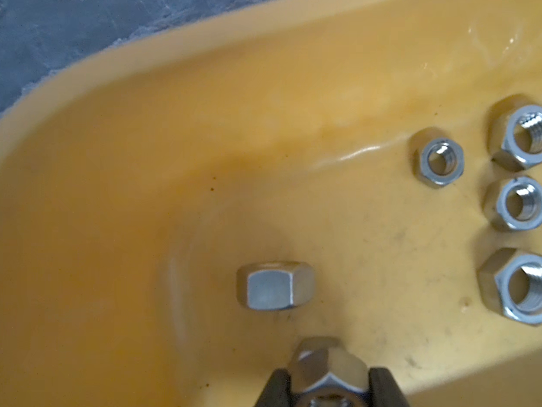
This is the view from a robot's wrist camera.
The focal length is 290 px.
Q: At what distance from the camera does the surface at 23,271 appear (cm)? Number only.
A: 7.2
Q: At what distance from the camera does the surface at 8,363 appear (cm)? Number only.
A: 6.9
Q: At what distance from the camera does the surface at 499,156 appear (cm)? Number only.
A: 9.9
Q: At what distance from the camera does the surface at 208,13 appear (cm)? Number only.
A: 13.2
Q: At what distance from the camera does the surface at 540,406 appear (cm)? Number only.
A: 9.3
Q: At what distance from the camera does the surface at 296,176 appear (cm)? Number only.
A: 11.5
